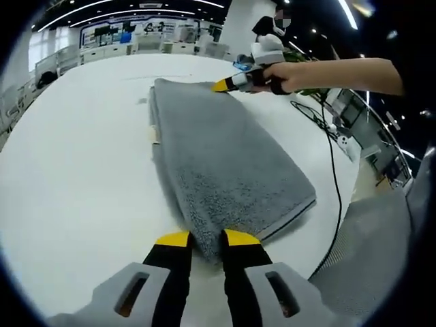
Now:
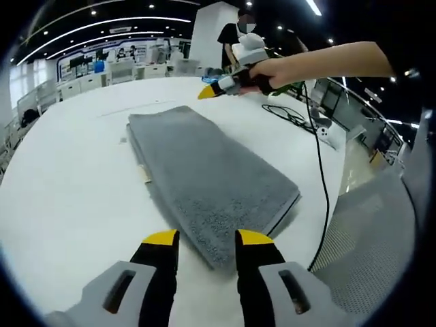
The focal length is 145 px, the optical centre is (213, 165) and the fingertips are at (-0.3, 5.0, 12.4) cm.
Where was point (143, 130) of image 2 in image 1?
[166, 95]
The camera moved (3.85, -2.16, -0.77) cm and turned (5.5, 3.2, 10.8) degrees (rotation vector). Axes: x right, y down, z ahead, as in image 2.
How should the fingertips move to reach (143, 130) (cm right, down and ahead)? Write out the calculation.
In image 1: (166, 95)
Lens distortion: too large to triangulate
Depth ≈ 28.0 cm
Right of the camera ≈ -15.1 cm
Down from the camera ≈ -7.6 cm
Offset = (right, down, depth) − fingertips = (-15.1, -7.6, 28.0) − (-0.3, 5.0, 12.4) = (-14.8, -12.6, 15.6) cm
Is that point where the fingertips would close? no
